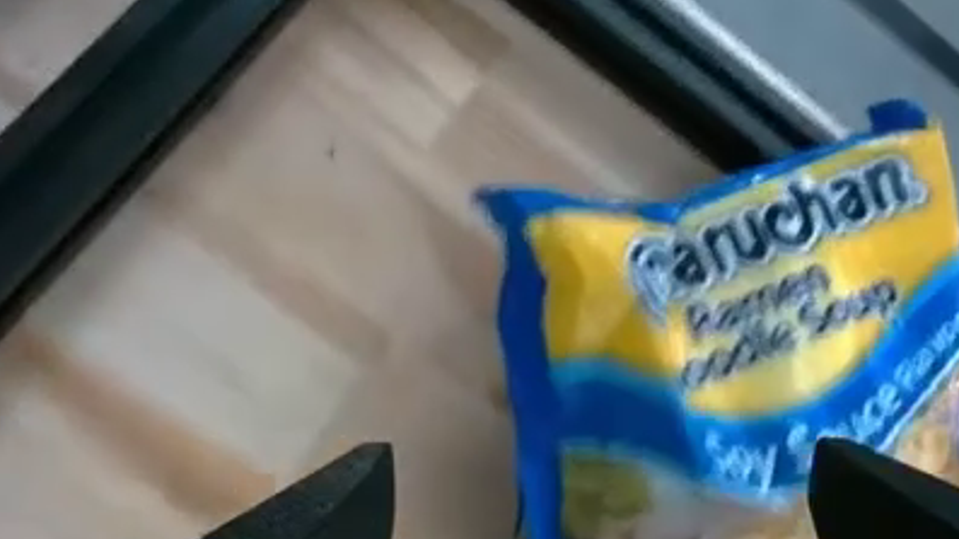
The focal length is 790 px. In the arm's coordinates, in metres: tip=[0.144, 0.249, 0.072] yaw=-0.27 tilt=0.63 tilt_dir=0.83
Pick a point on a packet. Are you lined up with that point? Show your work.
Packet: pixel (737, 320)
Where the gripper would land if lowered straight down: (463, 485)
Offset right in the picture ≈ 0.053 m
Offset up in the picture ≈ 0.037 m
Picture right, in the arm's axes = (cos(yaw), sin(yaw)) = (cos(-0.27), sin(-0.27)) = (0.964, -0.267)
Picture up, in the arm's axes = (-sin(yaw), cos(yaw)) = (0.267, 0.964)
Move = offset right × picture right + offset up × picture up = 0.053 × (0.964, -0.267) + 0.037 × (0.267, 0.964) = (0.061, 0.022) m
Target = tip + move = (0.144, 0.249) + (0.061, 0.022) = (0.205, 0.271) m
Distance to move = √(0.061² + 0.022²) = 0.065 m
Lined up (within 0.02 m)? 0.065 ≥ 0.02, so no
